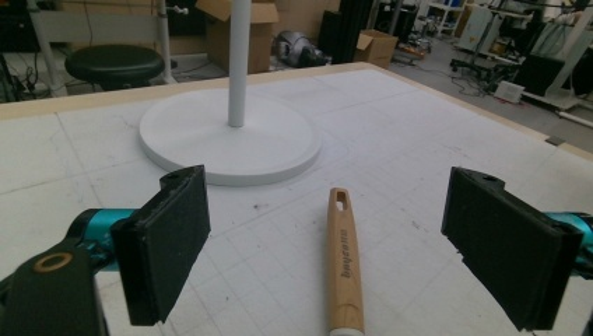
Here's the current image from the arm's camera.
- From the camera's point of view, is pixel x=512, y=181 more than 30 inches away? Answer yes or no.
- no
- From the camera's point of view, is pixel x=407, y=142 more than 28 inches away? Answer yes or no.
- no
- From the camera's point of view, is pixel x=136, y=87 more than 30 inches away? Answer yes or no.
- yes
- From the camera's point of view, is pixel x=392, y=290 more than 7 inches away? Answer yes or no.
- yes
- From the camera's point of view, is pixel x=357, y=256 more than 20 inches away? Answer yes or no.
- no
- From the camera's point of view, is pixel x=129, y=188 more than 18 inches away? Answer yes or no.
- no
